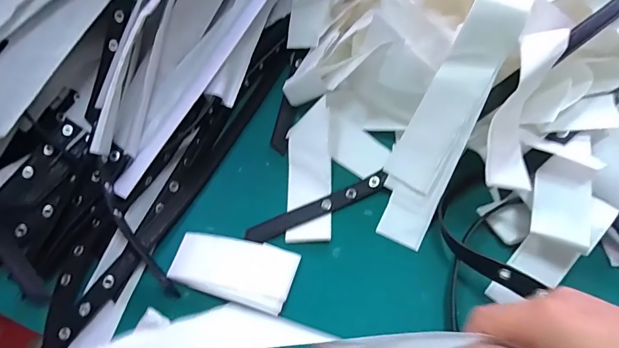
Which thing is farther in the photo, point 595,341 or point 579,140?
point 579,140

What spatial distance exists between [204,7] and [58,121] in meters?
0.214

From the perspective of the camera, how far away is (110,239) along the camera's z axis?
1.399ft

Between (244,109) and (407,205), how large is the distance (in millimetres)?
220

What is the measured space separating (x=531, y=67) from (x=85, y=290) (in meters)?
0.461

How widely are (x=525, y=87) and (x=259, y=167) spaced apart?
27.8cm

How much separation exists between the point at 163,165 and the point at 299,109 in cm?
16.9

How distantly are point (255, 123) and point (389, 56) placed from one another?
0.172 metres

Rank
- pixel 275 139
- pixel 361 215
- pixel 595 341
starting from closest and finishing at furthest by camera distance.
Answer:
1. pixel 595 341
2. pixel 361 215
3. pixel 275 139

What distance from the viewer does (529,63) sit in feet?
1.216

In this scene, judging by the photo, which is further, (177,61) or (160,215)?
(177,61)

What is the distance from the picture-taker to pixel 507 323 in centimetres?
23.8

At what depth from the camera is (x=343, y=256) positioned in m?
0.421

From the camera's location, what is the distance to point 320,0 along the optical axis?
1.623 feet

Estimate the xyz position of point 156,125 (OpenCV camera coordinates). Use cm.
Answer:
(-16.8, -5.4, 46.2)

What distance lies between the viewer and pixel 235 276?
1.298 ft

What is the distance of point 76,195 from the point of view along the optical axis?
0.426 meters

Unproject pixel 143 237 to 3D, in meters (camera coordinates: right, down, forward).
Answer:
(-0.168, 0.064, 0.426)

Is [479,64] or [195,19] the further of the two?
[195,19]

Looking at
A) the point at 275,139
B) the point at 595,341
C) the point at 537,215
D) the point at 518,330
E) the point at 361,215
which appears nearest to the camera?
the point at 595,341

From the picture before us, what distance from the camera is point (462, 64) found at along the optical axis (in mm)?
399

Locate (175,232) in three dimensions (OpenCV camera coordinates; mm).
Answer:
(-139, 60, 435)

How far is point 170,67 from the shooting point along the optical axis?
488mm
